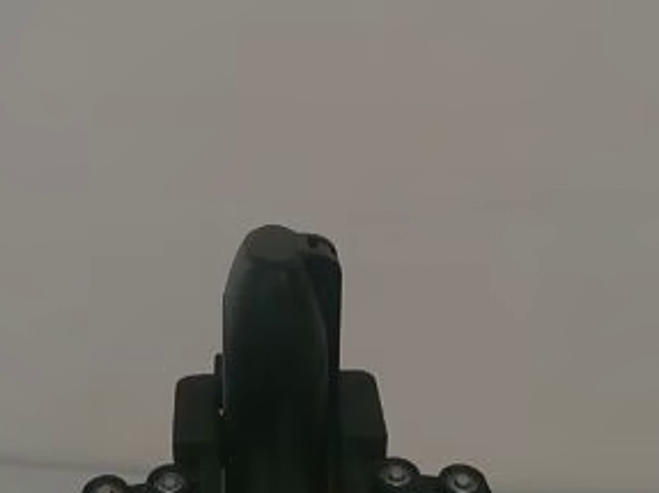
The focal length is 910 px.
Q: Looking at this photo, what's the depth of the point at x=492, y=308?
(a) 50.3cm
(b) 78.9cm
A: a
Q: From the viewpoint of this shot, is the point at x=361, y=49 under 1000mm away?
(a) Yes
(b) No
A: a
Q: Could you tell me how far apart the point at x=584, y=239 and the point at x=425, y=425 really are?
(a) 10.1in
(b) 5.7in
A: b
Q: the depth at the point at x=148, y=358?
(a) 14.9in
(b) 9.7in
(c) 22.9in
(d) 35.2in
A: c
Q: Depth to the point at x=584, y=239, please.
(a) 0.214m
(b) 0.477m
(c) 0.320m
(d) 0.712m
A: b
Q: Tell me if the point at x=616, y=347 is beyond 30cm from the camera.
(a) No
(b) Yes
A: b
